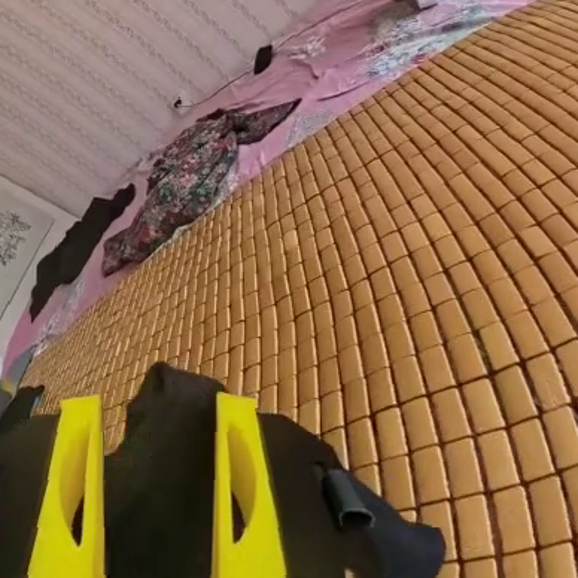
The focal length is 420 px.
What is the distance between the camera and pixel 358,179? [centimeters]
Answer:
Approximately 58.6 centimeters.
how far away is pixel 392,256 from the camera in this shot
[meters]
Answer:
The camera is 0.451 meters from pixel 392,256.
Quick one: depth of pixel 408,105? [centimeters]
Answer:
Estimated at 63.4 centimeters.
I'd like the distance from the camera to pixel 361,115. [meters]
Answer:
Close to 0.707 meters.
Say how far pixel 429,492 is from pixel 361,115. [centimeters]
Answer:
Close to 61.0 centimeters.
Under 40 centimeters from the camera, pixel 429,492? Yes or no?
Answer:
yes
